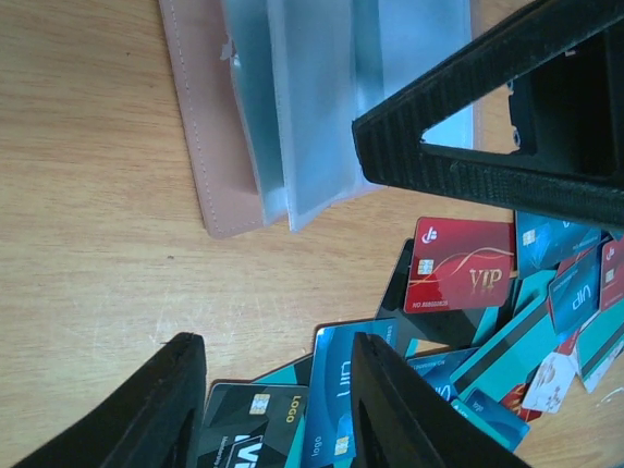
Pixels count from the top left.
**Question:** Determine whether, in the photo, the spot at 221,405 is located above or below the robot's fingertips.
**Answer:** below

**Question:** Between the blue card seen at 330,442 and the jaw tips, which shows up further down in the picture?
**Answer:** the blue card seen at 330,442

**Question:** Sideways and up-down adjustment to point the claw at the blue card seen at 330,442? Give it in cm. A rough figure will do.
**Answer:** right 3 cm and down 15 cm

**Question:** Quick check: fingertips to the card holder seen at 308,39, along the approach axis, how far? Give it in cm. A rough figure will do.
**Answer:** 9 cm

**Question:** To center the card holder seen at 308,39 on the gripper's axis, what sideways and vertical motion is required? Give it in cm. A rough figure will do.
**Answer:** right 1 cm and up 6 cm

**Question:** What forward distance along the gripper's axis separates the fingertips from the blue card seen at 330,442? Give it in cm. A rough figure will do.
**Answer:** 8 cm

